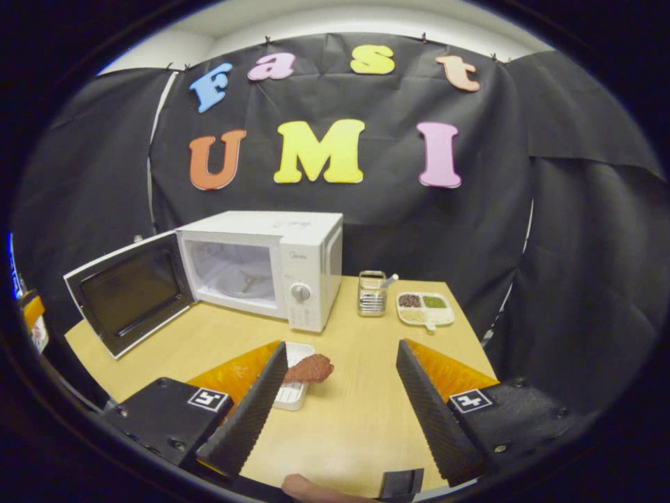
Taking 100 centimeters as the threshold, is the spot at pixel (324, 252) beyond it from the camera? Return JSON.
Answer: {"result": false}
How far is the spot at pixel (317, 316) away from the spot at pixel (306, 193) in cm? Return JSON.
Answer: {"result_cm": 55.3}
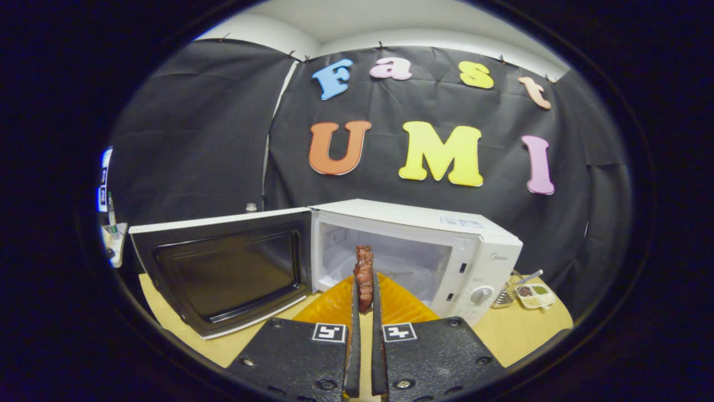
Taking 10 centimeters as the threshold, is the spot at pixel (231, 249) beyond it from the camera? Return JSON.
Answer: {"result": true}
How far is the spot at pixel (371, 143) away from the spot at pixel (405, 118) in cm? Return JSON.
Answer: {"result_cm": 20.6}
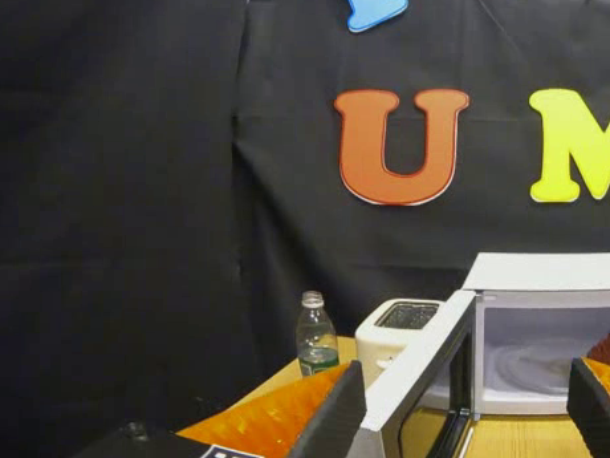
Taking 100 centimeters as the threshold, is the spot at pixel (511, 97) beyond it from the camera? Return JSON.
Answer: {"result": false}
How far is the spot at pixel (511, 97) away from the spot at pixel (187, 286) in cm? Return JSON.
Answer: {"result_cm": 84.9}
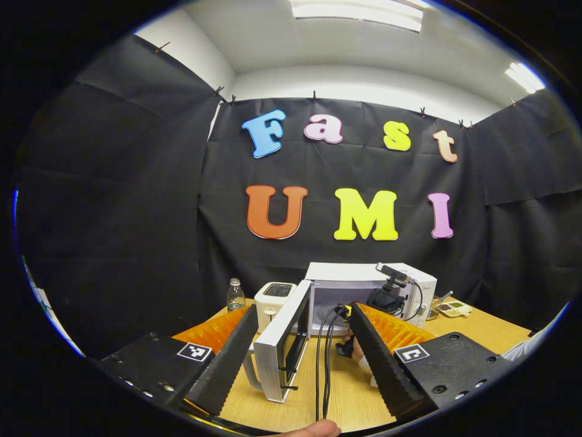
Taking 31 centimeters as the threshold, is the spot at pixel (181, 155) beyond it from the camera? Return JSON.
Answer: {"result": true}
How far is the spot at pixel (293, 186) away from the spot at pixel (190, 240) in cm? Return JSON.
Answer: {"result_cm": 58.4}
